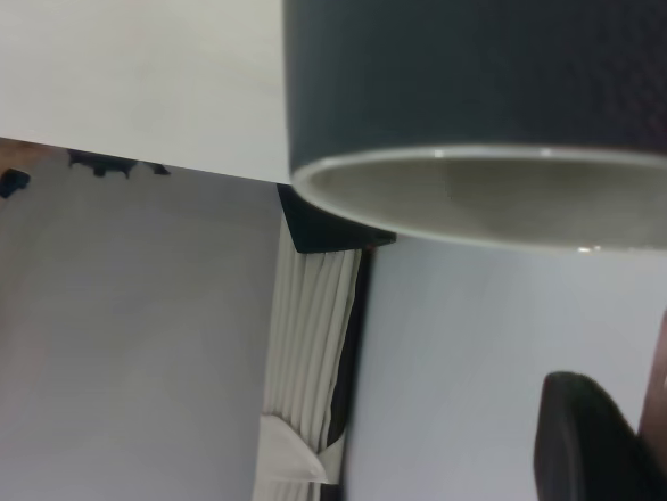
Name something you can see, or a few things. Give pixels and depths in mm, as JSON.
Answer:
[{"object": "cup wall", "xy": [492, 63], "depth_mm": 63}]

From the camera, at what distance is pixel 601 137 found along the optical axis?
0.202 ft

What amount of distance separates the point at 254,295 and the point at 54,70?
865 millimetres

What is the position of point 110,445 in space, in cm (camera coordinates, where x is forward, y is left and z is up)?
(118.5, 37.3, -32.9)

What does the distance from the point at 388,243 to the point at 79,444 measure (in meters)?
0.63

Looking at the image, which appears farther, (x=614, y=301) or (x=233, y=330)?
(x=233, y=330)

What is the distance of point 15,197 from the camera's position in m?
1.21

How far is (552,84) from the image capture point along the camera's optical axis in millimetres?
62

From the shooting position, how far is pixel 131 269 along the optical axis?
123.5 centimetres

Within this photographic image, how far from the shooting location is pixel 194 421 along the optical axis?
1.22 meters

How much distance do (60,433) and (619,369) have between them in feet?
3.27

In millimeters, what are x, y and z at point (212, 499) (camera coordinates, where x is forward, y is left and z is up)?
(1213, 209, -432)

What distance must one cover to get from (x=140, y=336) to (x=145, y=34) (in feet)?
3.02

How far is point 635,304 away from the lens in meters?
0.43

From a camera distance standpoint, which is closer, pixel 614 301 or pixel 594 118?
pixel 594 118

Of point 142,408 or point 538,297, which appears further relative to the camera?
point 142,408

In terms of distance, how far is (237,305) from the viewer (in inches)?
49.93

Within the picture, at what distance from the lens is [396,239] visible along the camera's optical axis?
0.97 metres
